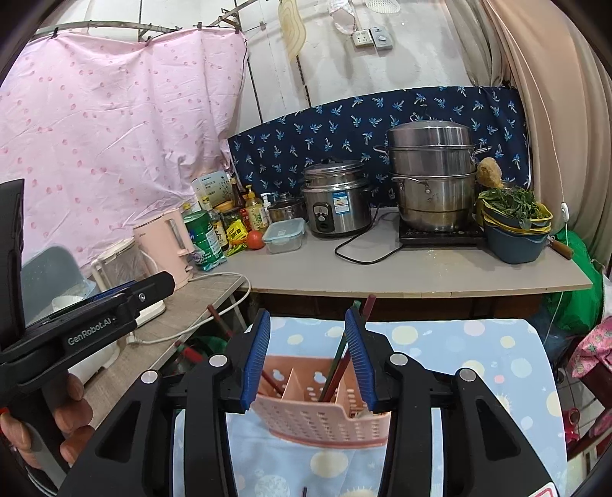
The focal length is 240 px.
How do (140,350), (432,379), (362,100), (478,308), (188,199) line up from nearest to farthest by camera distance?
(432,379)
(140,350)
(478,308)
(362,100)
(188,199)

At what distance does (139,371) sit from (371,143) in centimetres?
109.5

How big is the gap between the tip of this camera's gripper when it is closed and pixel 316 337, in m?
0.390

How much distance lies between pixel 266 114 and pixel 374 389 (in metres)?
1.319

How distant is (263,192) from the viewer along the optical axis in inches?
49.12

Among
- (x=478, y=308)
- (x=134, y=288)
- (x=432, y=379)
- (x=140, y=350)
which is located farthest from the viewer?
(x=478, y=308)

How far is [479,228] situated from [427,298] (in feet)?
1.027

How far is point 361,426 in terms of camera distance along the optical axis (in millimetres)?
219

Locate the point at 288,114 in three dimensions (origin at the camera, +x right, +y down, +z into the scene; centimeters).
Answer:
(-8.8, -65.4, 95.1)

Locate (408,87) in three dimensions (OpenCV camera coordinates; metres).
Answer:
(0.456, -0.766, 0.799)

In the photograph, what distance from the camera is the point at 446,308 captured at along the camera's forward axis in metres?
0.550

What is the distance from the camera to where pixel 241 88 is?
103.1 cm

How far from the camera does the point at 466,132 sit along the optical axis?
484 mm

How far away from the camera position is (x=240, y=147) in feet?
3.701

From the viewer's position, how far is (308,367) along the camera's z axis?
27.4 cm

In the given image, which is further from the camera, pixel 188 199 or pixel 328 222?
pixel 188 199

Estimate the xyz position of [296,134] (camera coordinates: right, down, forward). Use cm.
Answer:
(-5.1, -56.6, 99.3)

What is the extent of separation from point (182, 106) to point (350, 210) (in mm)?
878

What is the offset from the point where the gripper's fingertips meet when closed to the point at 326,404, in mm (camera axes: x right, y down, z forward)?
(17, 108, 71)

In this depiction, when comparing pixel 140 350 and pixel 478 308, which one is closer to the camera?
pixel 140 350

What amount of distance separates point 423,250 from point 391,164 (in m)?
0.282

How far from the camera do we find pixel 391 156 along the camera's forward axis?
65.2cm

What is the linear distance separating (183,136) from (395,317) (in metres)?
1.092

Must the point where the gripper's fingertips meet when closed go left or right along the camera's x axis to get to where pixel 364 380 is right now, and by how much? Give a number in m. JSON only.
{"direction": "right", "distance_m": 0.020}

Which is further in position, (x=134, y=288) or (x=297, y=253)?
(x=297, y=253)

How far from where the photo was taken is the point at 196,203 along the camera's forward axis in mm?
1030

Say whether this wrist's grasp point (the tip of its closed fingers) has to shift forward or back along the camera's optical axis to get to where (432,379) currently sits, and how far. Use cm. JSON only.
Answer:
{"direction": "back", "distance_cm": 6.2}
